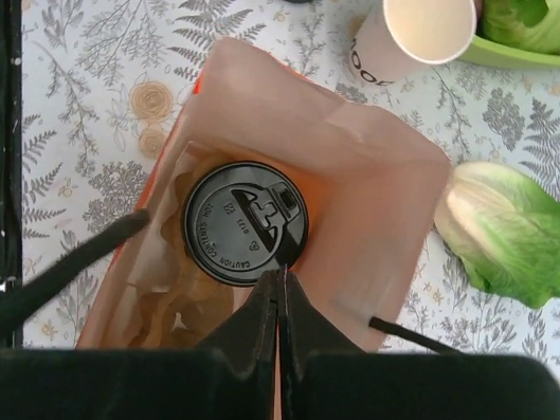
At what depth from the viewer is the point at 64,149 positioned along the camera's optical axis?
0.386m

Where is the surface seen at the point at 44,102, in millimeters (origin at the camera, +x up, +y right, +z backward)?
(99, -216, -383)

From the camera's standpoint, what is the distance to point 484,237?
402mm

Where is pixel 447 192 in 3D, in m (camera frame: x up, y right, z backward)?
(0.018, 0.164, -0.408)

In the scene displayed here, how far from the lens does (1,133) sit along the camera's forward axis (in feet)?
1.239

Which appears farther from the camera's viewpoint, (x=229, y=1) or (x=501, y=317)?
(x=501, y=317)

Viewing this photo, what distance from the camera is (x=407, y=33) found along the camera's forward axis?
0.416 meters

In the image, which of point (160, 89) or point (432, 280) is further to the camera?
point (432, 280)

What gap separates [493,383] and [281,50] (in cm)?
44.3

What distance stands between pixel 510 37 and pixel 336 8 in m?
0.177

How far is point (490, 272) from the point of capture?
0.442m

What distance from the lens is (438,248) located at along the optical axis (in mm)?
472

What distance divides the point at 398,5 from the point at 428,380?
1.380ft

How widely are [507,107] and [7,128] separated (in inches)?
21.12

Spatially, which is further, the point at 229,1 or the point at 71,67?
the point at 229,1

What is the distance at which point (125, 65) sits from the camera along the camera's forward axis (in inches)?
15.79

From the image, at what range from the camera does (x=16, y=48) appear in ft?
1.254

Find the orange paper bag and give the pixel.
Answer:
(394, 174)

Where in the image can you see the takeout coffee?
[246,224]
